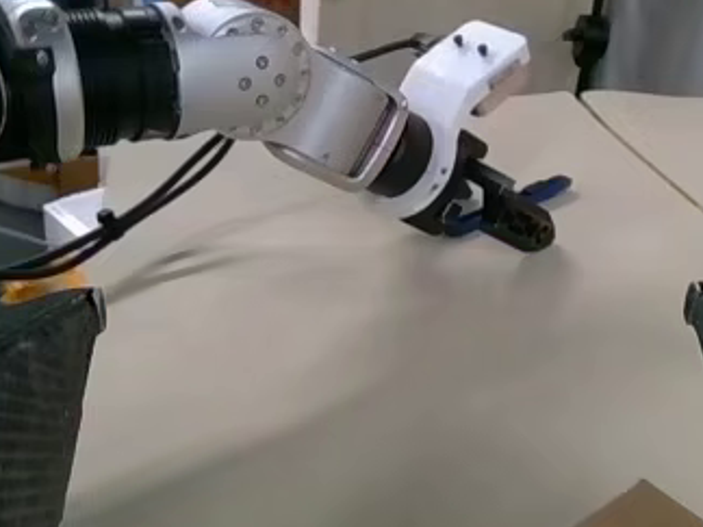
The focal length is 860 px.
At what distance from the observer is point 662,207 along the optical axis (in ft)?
1.866

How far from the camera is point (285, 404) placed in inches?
14.51

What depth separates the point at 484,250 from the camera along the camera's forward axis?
50.3 cm

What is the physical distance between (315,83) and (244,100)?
4.1 cm

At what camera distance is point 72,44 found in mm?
325

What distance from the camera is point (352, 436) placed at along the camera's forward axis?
353mm

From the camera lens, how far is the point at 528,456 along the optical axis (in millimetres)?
347

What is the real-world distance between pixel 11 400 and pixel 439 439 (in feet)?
0.957

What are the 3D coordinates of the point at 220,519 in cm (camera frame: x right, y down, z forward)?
(-4.7, 9.2, 31.0)

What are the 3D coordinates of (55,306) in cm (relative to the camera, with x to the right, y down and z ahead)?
(-3.2, 0.5, 9.2)

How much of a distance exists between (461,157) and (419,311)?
0.283 ft

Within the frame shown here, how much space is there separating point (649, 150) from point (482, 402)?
0.363m

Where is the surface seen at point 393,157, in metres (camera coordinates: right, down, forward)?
(0.021, -0.054, 0.428)

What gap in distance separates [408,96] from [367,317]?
0.124 meters

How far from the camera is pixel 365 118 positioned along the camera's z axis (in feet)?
1.344

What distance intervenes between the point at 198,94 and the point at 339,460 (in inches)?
6.32

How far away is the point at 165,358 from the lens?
0.392m

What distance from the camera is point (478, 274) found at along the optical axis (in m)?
0.477
